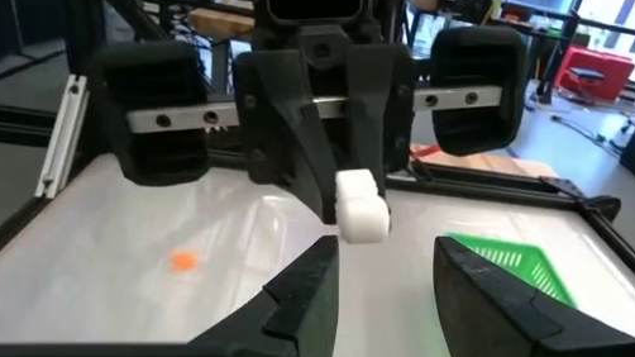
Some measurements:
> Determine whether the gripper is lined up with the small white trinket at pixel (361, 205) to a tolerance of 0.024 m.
yes
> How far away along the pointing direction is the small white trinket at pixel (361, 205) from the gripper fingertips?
1.7 cm in the pointing direction.
